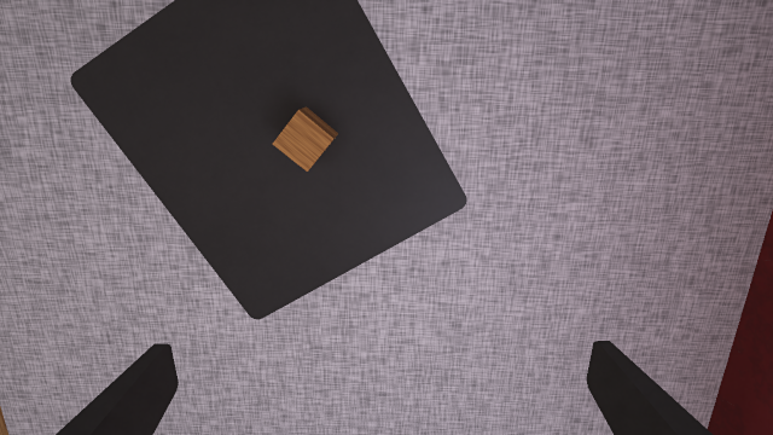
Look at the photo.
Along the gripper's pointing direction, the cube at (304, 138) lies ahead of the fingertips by 11.0 in.
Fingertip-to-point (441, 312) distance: 14.3 in.
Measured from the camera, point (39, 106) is 15.8 in away.
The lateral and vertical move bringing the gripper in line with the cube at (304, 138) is 2.6 in to the left and 0.2 in up.
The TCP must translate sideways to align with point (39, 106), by 12.3 in to the left.
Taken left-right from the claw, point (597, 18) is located 7.3 in to the right.
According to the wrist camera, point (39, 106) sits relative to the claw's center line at 1.0 in up.
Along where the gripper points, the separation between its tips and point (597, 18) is 12.6 in.
